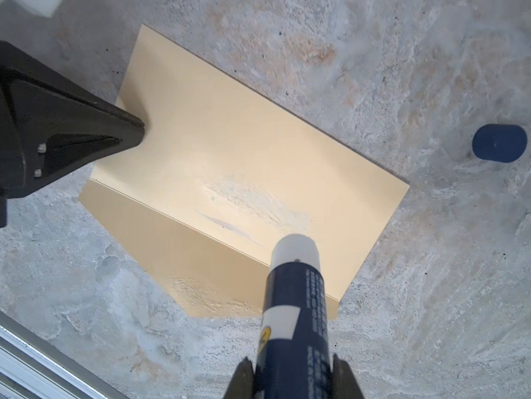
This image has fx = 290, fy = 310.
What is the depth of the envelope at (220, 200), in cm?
22.7
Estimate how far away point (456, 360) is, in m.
0.287
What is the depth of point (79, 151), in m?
0.186
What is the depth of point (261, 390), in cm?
8.2
